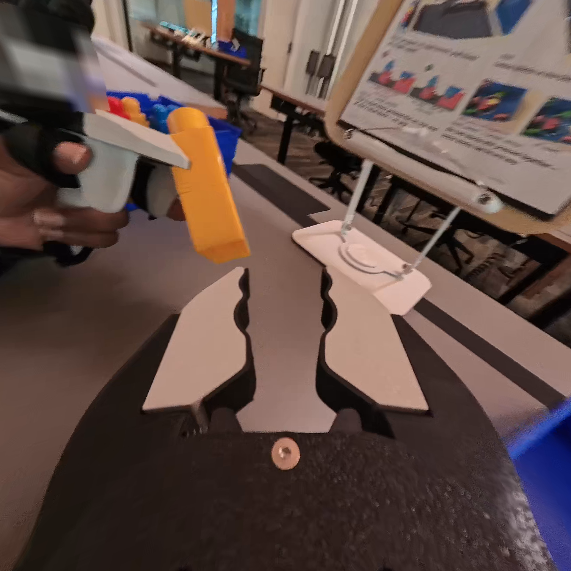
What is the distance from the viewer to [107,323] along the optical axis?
225 mm

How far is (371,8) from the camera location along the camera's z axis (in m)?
3.73

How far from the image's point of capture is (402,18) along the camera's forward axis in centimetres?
30.1

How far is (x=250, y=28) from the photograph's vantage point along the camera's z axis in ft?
15.58

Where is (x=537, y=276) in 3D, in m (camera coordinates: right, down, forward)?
(1.478, -0.053, 1.403)

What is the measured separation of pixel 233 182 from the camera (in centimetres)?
53.0

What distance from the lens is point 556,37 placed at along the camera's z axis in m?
0.23

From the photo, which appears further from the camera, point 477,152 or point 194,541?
point 477,152

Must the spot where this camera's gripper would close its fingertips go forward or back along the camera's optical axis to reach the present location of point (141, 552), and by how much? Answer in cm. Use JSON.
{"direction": "back", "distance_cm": 10.6}

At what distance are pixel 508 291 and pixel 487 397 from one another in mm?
1753

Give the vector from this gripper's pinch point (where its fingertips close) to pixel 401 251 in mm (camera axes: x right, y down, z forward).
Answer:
(238, -61, 349)

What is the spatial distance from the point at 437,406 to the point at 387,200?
2089 mm

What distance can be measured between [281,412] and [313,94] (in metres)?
5.85

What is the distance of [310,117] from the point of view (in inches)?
73.30

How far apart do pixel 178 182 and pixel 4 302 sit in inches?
8.33

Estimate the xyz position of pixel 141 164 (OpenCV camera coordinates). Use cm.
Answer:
(-11.7, -9.8, 19.5)

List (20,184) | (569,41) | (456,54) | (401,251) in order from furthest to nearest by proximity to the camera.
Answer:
1. (401,251)
2. (456,54)
3. (569,41)
4. (20,184)

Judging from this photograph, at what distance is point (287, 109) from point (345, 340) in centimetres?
240.5

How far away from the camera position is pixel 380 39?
0.32 metres

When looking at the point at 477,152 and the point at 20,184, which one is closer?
the point at 20,184

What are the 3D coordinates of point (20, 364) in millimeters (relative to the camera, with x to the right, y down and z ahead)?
(-204, 61, 184)

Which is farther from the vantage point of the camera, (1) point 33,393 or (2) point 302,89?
(2) point 302,89

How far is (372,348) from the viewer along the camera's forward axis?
3.09 inches

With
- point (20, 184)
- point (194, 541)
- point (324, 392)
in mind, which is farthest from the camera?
point (20, 184)

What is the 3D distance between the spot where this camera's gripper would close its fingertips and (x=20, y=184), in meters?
0.19

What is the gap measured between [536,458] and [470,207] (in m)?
0.27

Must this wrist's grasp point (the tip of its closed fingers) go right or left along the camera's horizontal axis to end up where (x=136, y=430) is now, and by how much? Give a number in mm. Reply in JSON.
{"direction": "left", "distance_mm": 35}
